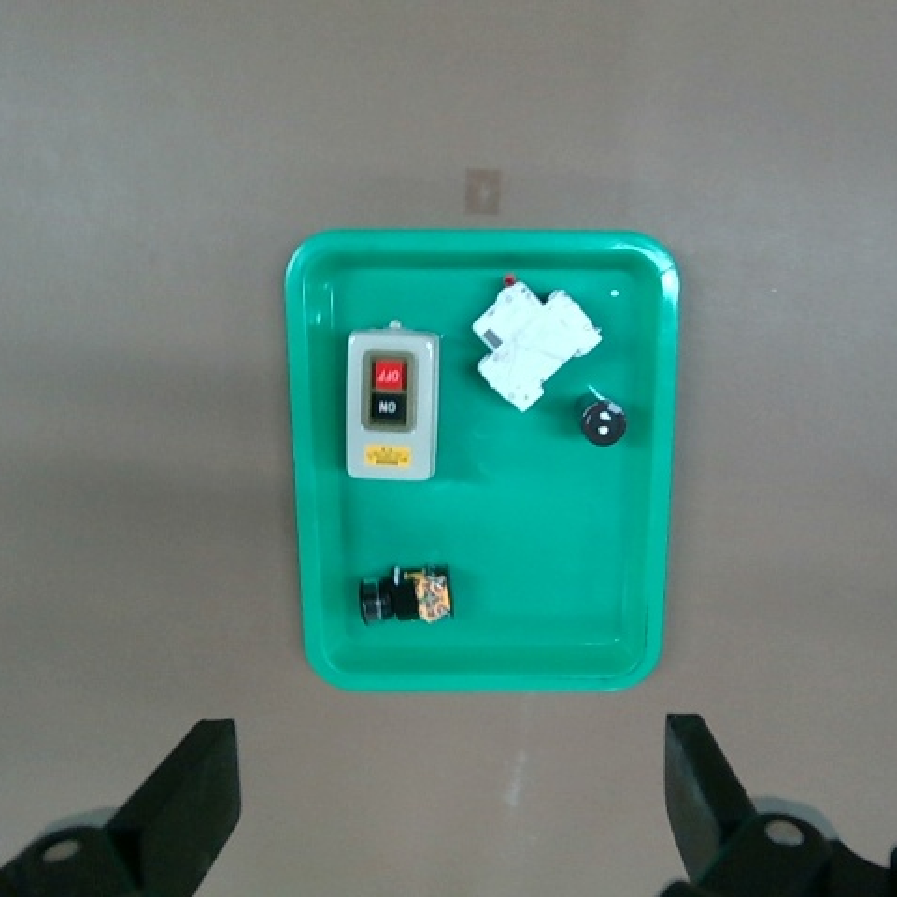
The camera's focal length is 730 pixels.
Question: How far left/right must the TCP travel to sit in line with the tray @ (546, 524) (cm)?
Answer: The left/right gap between the gripper fingers and the tray @ (546, 524) measures 4.4 centimetres to the right.

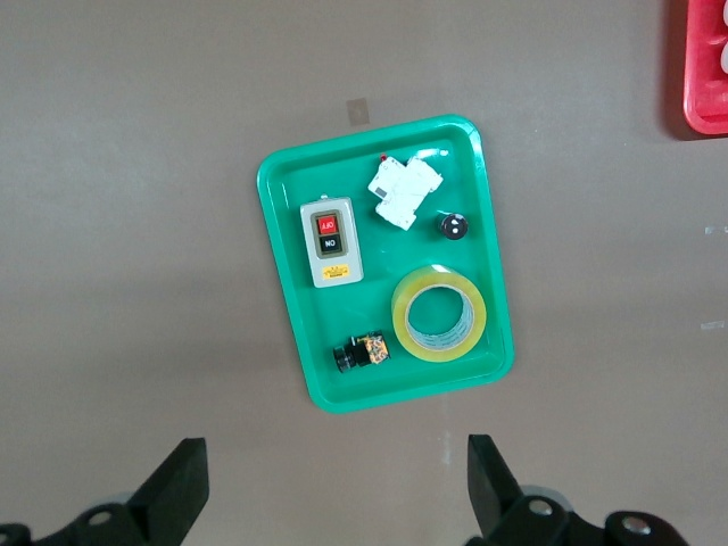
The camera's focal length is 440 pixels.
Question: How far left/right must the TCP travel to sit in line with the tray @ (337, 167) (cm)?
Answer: The left/right gap between the gripper fingers and the tray @ (337, 167) measures 2.7 centimetres to the left.

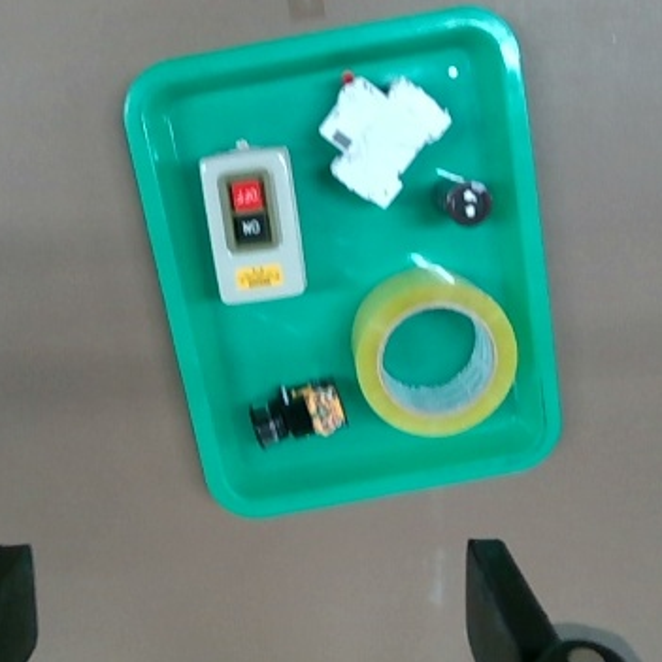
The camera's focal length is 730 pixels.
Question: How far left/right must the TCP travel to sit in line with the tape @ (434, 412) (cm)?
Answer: The left/right gap between the gripper fingers and the tape @ (434, 412) measures 10.4 centimetres to the right.

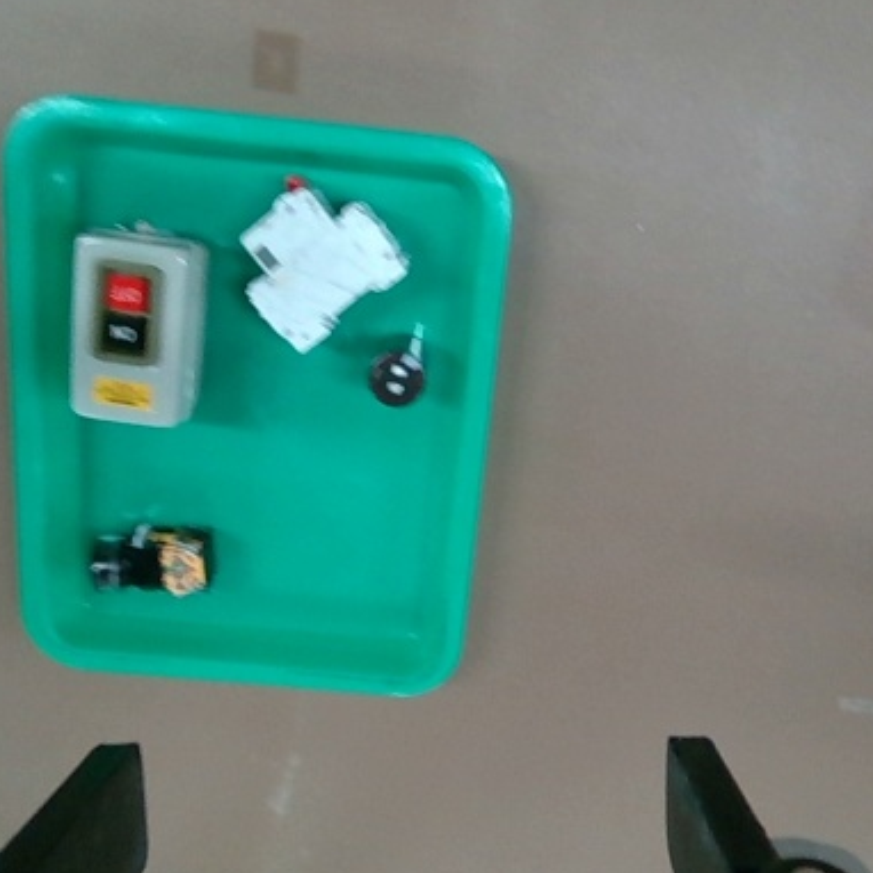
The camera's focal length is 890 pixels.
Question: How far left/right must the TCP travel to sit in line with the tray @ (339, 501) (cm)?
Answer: The left/right gap between the gripper fingers and the tray @ (339, 501) measures 6.8 centimetres to the left.

